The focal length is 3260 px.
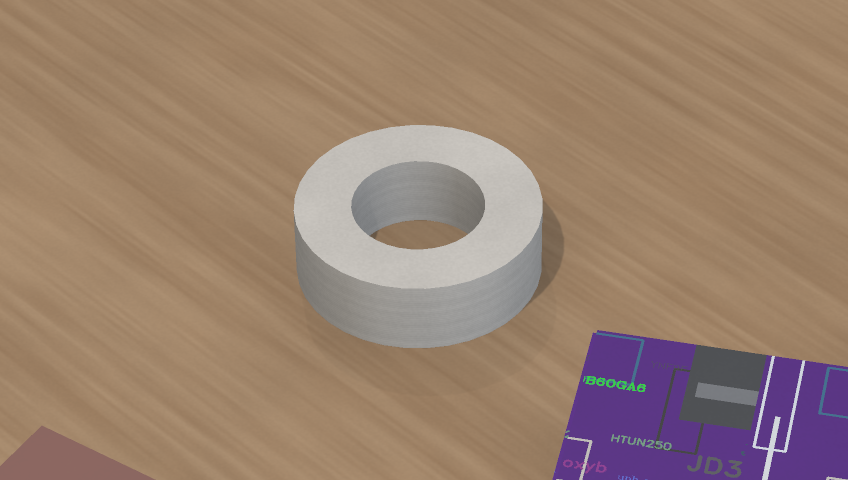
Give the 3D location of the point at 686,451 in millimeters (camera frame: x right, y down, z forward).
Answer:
(57, 46, 704)

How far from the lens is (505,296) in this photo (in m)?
0.766

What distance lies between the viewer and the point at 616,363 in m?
0.725

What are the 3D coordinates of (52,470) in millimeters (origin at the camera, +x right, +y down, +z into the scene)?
(-80, 50, 704)

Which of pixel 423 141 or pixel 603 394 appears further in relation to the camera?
pixel 423 141

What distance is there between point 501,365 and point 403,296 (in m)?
0.029

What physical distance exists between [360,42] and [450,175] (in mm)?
78

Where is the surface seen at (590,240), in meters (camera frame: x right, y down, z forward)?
(0.041, 0.000, 0.794)

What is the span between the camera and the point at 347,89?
0.839 metres

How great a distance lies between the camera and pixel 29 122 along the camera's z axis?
830 mm

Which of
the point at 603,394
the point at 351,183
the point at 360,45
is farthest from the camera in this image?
the point at 360,45

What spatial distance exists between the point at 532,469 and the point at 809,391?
0.066 meters

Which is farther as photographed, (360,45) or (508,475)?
(360,45)

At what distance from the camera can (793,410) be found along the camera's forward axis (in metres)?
0.713

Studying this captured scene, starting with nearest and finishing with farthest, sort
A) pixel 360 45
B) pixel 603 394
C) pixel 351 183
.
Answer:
pixel 603 394 → pixel 351 183 → pixel 360 45

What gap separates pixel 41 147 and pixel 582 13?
5.84 inches

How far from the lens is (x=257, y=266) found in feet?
2.587

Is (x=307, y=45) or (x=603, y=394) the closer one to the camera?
(x=603, y=394)

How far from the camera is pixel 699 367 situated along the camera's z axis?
723 mm

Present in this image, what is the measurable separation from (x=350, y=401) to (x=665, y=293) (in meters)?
0.083

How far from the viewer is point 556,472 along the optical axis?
0.701 metres

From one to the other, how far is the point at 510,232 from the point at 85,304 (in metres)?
0.103

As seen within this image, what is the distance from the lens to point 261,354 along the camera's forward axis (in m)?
0.766
